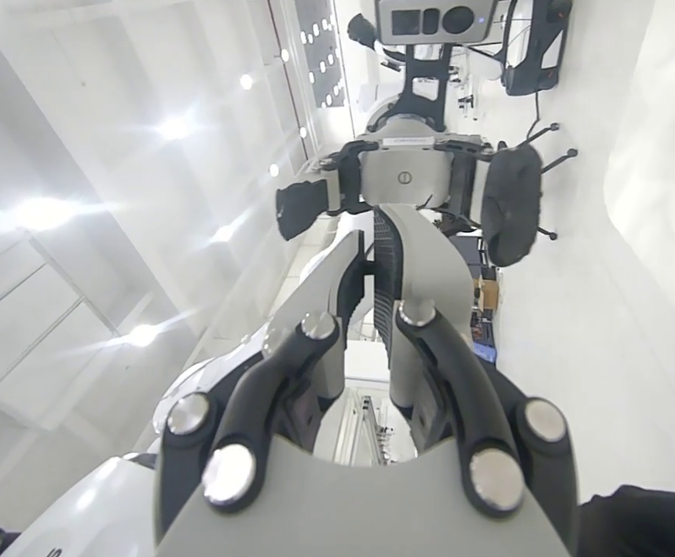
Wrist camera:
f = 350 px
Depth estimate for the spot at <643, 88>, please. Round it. It's about 1 ft away.
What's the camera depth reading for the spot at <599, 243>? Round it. Estimated at 6 ft.
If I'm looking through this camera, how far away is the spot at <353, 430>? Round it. Depth: 21 ft.
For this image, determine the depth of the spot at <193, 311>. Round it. Depth: 17 ft.
